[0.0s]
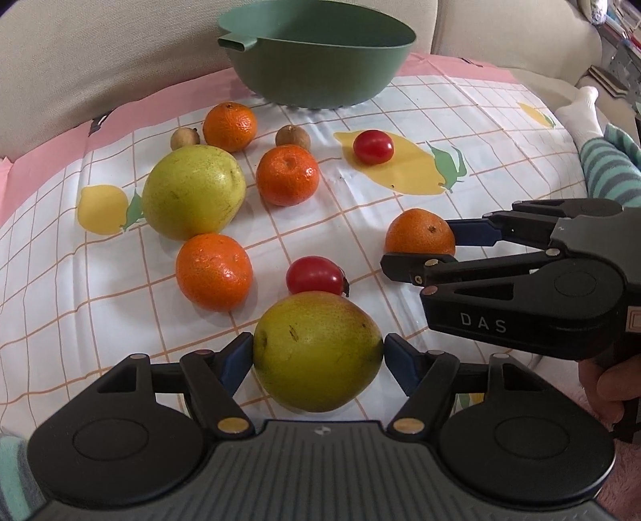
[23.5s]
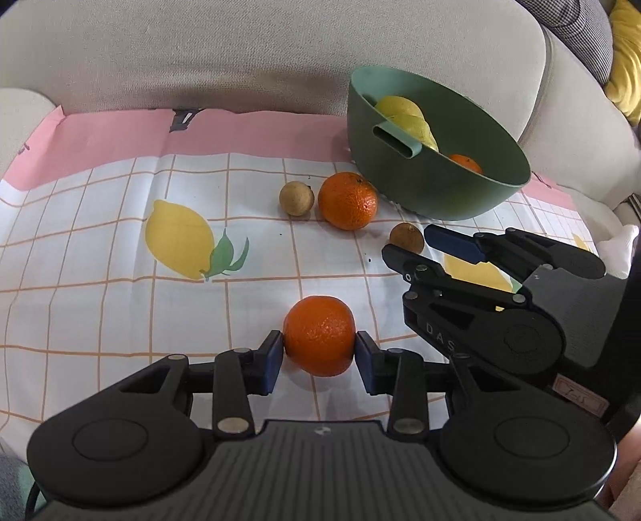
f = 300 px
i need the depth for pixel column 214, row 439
Depth: 2.2 inches.
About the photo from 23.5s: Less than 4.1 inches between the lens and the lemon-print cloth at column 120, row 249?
Nope
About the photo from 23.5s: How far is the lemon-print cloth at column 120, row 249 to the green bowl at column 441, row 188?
About 9.2 inches.
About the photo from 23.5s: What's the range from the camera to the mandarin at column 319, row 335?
5.3 inches from the camera.
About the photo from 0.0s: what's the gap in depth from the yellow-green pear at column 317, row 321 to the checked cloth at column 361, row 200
Just about 3.7 inches.
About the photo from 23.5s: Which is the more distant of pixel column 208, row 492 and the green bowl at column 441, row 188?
The green bowl at column 441, row 188 is farther.
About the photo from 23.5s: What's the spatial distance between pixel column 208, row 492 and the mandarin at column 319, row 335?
It comes to 3.9 inches.
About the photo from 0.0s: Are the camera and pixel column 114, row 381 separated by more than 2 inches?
Yep
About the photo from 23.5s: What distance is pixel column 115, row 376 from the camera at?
Roughly 5.2 inches.
